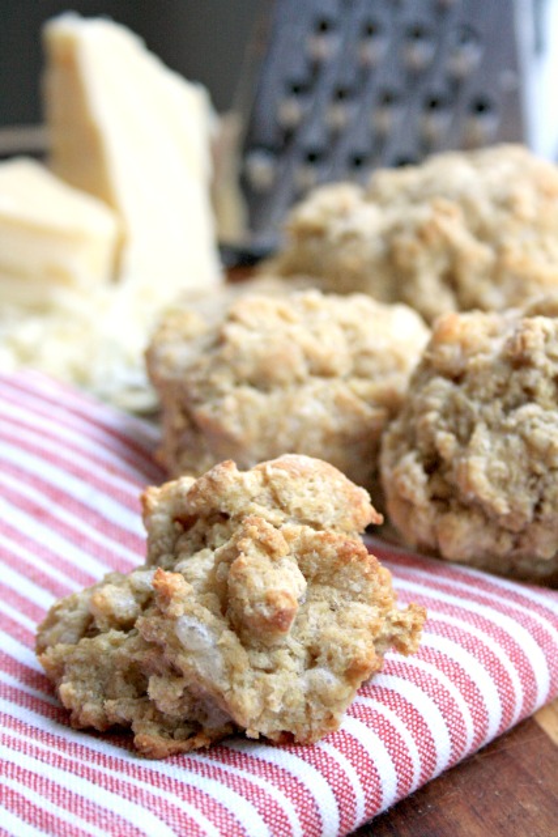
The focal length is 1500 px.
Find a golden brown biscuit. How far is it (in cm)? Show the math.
Location: (233, 612)
Opposite edges: (60, 693), (379, 518)
Apparent span = sqrt((379 - 60)^2 + (693 - 518)^2) = 364 px
Actual span: about 6.3 cm
Distance = focal length * actual span / apparent span = 1500 * 6.3 / 364 = 26.0 cm
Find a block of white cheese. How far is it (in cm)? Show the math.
Location: (135, 148)
Opposite edges: (69, 12), (197, 287)
Apparent span = sqrt((197 - 69)^2 + (287 - 12)^2) = 303 px
Actual span: about 9.5 cm
Distance = focal length * actual span / apparent span = 1500 * 9.5 / 303 = 47.0 cm
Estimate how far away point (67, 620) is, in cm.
27.5
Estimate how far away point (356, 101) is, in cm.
49.4
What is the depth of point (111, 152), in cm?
46.1
